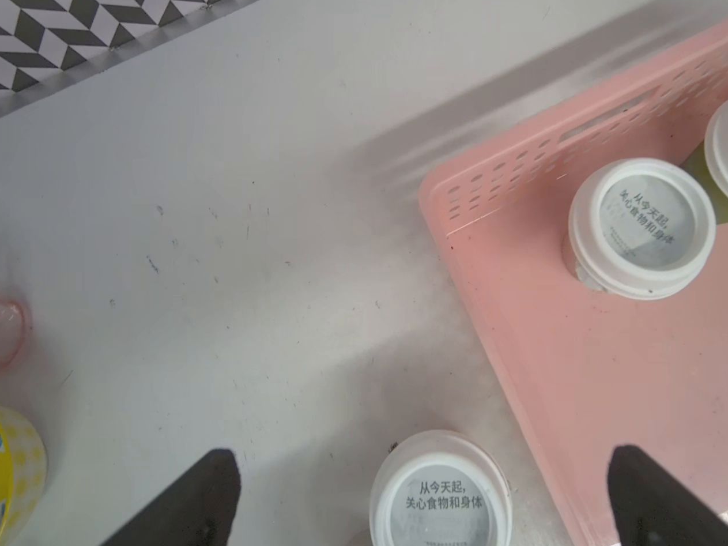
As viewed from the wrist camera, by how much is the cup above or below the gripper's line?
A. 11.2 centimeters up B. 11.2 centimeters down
B.
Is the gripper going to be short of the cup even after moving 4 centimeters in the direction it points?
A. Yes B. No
A.
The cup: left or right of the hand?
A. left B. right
B.
